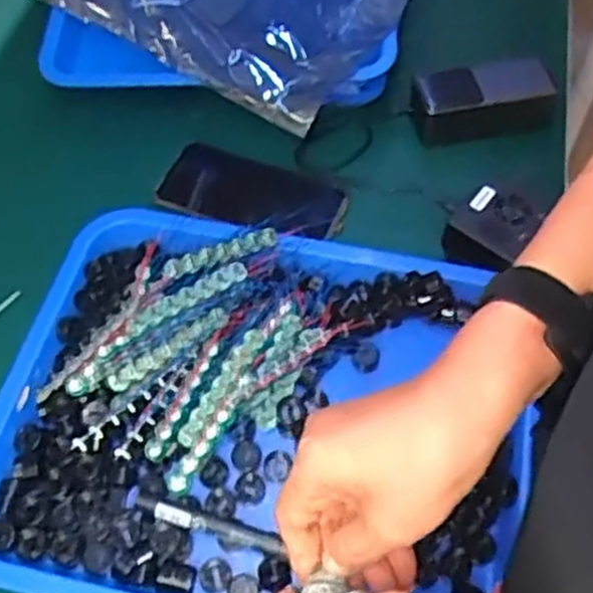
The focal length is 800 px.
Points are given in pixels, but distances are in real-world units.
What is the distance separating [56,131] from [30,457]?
0.352 m

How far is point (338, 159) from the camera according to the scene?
0.734 metres

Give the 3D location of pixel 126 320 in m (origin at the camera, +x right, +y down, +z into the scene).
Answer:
(-0.123, 0.016, 0.583)

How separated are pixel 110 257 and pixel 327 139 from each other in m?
0.231

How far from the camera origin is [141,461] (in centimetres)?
58.2

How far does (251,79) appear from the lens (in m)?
0.669

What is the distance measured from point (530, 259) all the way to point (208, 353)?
11.12 inches

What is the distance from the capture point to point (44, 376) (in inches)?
23.49

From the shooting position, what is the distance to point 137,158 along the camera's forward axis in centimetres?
80.7

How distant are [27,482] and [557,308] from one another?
38.2cm

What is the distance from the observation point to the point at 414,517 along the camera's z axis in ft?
1.190

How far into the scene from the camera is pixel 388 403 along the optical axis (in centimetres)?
38.2

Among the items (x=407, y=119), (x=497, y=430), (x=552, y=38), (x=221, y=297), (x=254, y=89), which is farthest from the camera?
(x=552, y=38)

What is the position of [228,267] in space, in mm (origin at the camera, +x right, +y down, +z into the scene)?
(-51, -22, 607)

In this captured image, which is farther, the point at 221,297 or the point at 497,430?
the point at 221,297

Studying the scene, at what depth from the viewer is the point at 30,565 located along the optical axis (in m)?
0.530

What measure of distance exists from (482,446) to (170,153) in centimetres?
52.9

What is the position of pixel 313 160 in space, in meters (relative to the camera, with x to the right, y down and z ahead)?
(0.015, -0.127, 0.732)

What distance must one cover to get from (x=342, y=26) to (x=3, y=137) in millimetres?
349

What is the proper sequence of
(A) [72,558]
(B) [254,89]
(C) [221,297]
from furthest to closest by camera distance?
(B) [254,89] > (C) [221,297] > (A) [72,558]

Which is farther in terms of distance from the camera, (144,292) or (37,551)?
(144,292)

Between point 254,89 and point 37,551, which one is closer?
point 37,551

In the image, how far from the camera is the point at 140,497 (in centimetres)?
55.3
